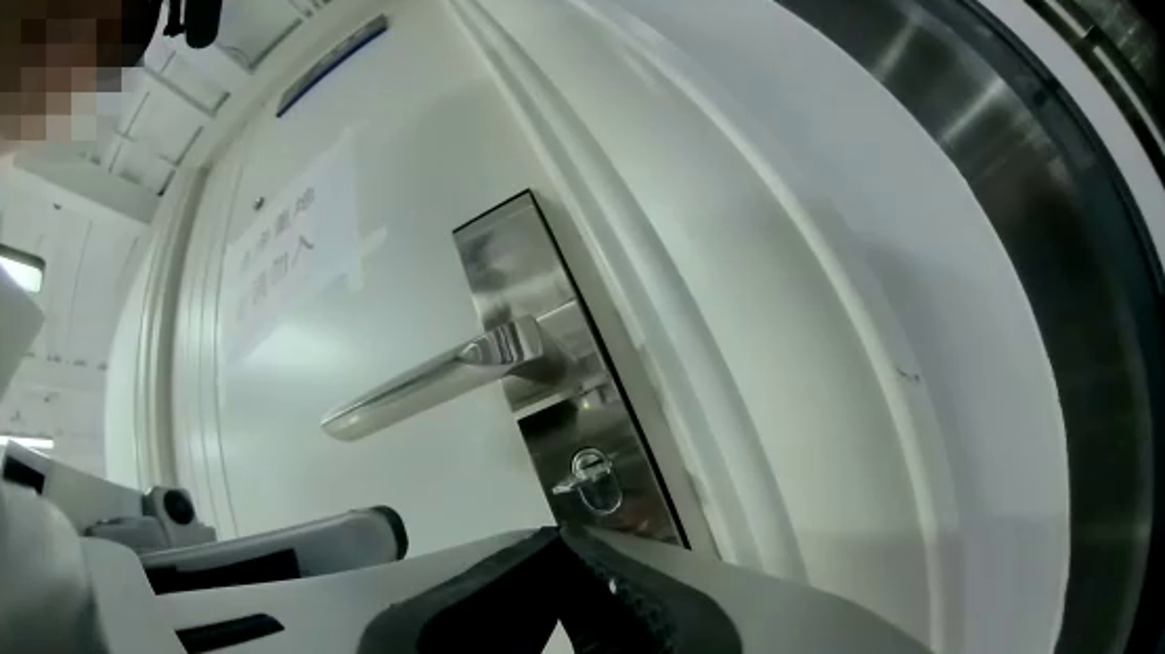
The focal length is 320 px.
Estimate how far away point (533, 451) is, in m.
0.18
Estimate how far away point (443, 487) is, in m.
0.21
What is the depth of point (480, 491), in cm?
19.9
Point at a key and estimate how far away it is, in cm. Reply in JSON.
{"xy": [594, 478], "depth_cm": 16.8}
